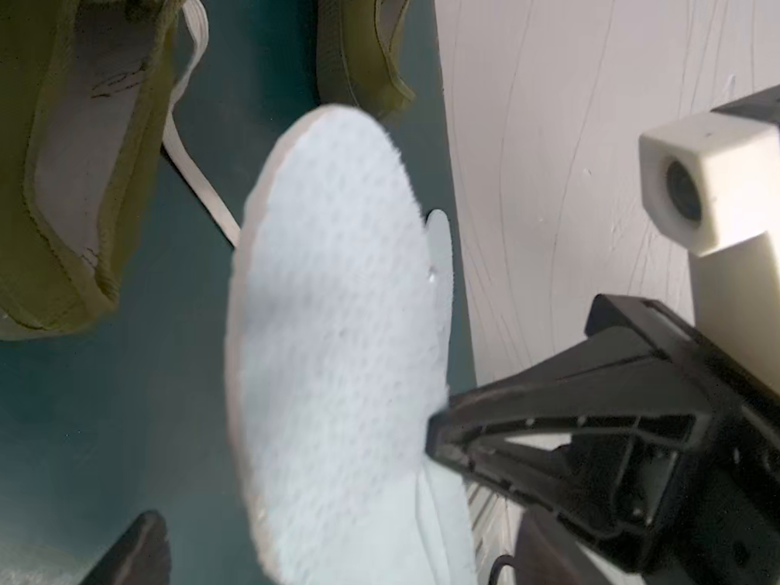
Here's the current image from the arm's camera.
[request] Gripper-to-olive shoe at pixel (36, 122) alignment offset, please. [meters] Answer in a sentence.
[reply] For the TCP to aim directly at the olive shoe at pixel (36, 122), the required in-plane correction is 0.102 m to the left and 0.045 m up.
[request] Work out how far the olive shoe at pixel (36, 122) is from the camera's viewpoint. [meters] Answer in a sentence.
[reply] The olive shoe at pixel (36, 122) lies at roughly 0.176 m from the camera.
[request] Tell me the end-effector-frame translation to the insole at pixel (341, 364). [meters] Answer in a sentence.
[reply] Expressed in the hand's own frame, the displacement to the insole at pixel (341, 364) is 0.001 m to the right, 0.009 m up and 0.038 m forward.
